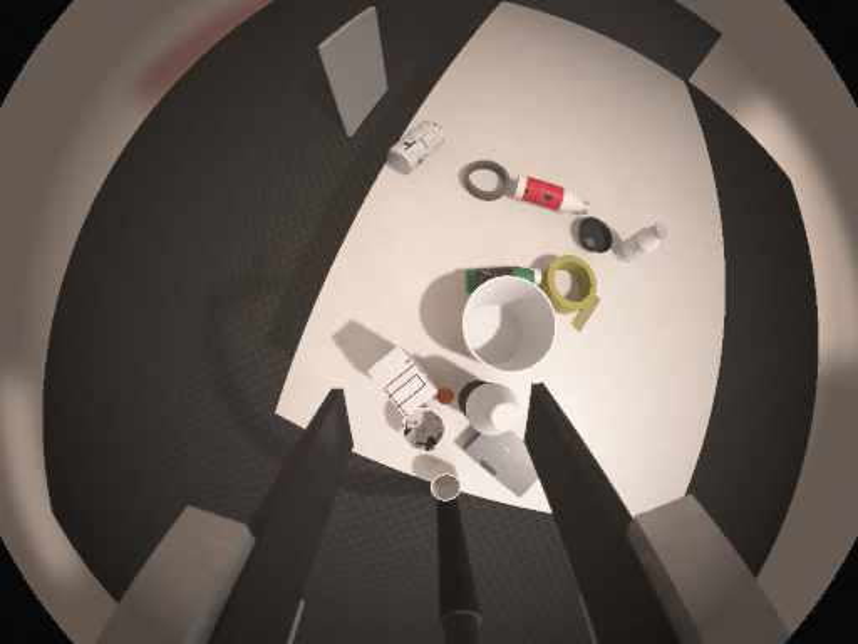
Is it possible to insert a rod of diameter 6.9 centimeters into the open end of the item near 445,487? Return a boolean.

false

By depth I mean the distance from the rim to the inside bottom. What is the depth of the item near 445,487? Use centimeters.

6.0

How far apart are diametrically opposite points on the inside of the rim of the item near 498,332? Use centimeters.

13.1

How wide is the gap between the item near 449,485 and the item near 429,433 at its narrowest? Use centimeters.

4.3

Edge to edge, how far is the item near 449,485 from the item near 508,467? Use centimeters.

3.6

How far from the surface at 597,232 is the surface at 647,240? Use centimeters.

12.6

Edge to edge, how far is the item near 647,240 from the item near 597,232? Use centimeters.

2.4

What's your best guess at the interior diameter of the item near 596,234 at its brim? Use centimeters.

8.0

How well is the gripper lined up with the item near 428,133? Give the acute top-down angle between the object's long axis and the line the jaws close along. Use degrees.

50

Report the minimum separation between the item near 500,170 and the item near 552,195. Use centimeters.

1.5

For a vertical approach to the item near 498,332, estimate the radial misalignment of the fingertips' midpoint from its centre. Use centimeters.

13.3

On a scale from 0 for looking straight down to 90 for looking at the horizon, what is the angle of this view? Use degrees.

9

